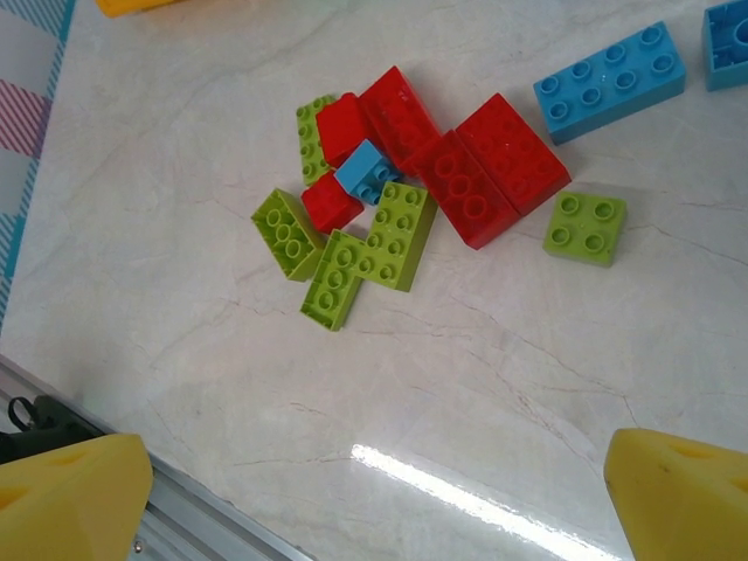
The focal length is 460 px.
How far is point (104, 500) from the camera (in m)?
0.079
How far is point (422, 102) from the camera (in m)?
0.306
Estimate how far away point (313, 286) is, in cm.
32.1
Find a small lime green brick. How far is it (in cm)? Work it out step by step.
Position in the image: (316, 166)
Opposite edges: (310, 185), (315, 100)
Apparent span = sqrt((315 - 310)**2 + (185 - 100)**2) = 85 px
Actual span ~ 6.5 cm
Depth = focal length * actual span / apparent span = 460 * 6.5 / 85 = 35.2 cm
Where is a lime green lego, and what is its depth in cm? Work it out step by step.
Position in the image: (586, 224)
Opposite edges: (552, 218), (619, 235)
Apparent span = sqrt((619 - 552)**2 + (235 - 218)**2) = 69 px
Actual span ~ 3.2 cm
Depth = focal length * actual span / apparent span = 460 * 3.2 / 69 = 21.3 cm
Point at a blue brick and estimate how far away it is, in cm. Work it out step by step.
Position in the image: (637, 73)
Opposite edges: (595, 53), (624, 116)
Apparent span = sqrt((624 - 595)**2 + (116 - 53)**2) = 69 px
Actual span ~ 3.5 cm
Depth = focal length * actual span / apparent span = 460 * 3.5 / 69 = 23.3 cm
